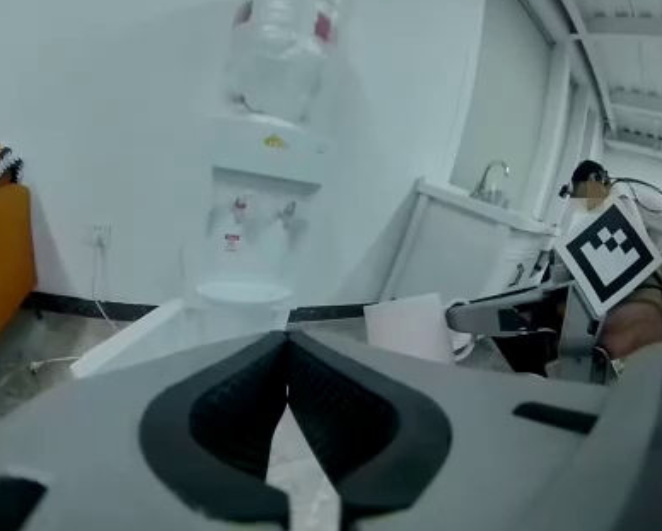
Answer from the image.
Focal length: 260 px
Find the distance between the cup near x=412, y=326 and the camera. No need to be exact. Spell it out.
two hundred fifty-one millimetres
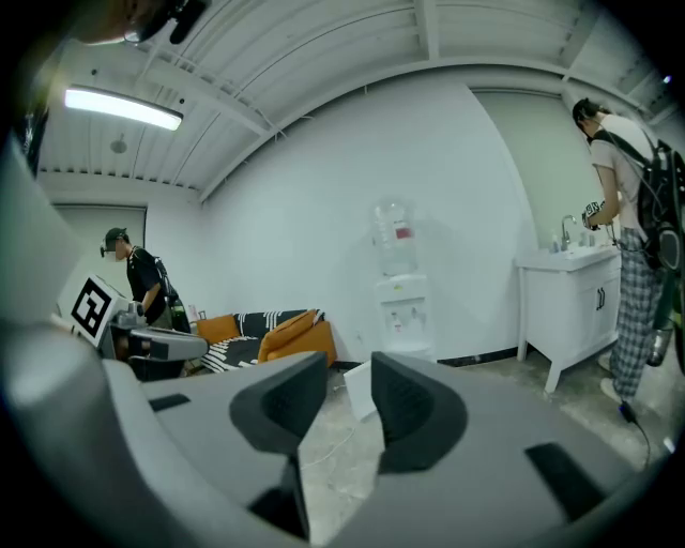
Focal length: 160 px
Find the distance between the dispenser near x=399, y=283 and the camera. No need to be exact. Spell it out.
eight hundred forty millimetres
